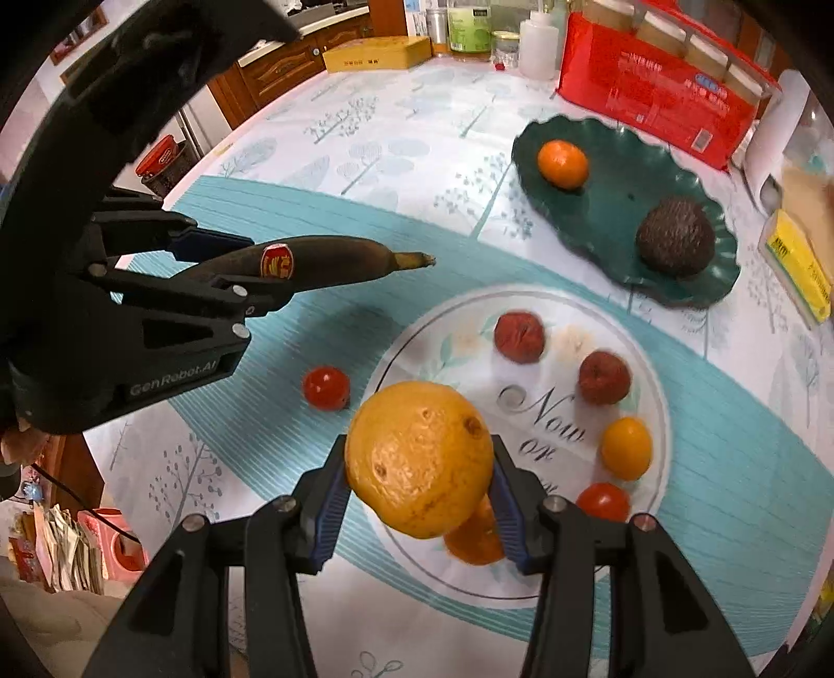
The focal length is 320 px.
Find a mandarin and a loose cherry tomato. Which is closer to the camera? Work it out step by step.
Mandarin: at (563, 162), depth: about 20.4 cm
Loose cherry tomato: at (326, 387), depth: about 17.3 cm
Compare the depths: 17.3 < 20.4
Closer: loose cherry tomato
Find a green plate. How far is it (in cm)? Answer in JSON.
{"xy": [625, 172], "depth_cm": 23.1}
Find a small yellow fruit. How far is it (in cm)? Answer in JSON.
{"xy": [625, 447], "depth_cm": 14.0}
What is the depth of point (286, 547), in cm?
6.2
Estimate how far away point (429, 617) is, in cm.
14.0
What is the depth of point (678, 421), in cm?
16.0
